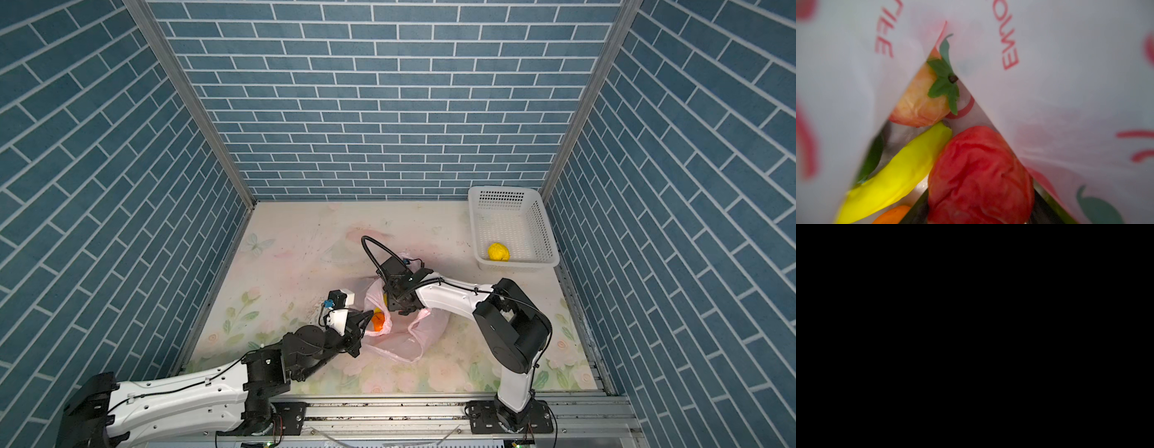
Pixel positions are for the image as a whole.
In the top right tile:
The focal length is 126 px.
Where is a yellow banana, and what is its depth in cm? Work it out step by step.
Location: (883, 184)
Edges: (884, 166), (907, 194)
Size in pixels = √((907 − 884)² + (194 − 166)²) = 36 px
True size ≈ 2.8 cm
Distance = focal length × true size / size in pixels = 126 × 2.8 / 36 = 9.8 cm
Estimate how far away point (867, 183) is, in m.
0.102
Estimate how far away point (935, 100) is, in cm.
8.9
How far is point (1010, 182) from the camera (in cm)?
6.8
